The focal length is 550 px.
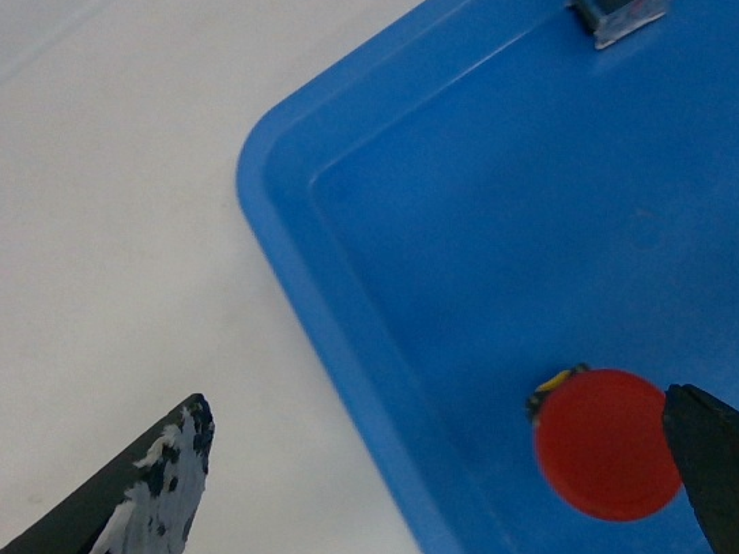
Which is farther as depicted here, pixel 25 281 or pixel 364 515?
pixel 25 281

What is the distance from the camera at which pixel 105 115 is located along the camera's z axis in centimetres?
32.4

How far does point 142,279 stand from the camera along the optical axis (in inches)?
11.43

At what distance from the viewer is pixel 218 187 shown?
0.948 feet

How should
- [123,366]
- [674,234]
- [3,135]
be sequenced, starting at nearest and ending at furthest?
1. [674,234]
2. [123,366]
3. [3,135]

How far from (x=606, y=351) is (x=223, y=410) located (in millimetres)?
173

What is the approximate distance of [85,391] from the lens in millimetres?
286

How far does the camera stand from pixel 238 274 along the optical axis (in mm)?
274

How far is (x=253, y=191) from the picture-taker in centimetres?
24.4

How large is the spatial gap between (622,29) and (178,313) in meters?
0.244

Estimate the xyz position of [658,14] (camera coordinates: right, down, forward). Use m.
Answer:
(0.125, -0.114, 0.233)

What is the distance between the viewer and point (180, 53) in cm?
31.7

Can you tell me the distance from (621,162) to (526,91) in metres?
0.054

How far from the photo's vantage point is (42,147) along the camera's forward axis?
333mm

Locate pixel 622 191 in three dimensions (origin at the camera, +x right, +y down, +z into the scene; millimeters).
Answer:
(107, -36, 227)

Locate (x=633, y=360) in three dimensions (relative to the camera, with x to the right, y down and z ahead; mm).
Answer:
(105, 33, 211)

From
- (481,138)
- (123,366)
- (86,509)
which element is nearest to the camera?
(86,509)

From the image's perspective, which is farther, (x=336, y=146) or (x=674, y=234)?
(x=336, y=146)

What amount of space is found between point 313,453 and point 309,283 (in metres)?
0.078

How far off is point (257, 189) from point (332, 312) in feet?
0.218

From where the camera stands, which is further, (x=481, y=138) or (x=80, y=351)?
(x=80, y=351)

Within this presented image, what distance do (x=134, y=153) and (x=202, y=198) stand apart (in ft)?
0.183

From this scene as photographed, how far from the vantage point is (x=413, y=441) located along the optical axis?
0.679 ft
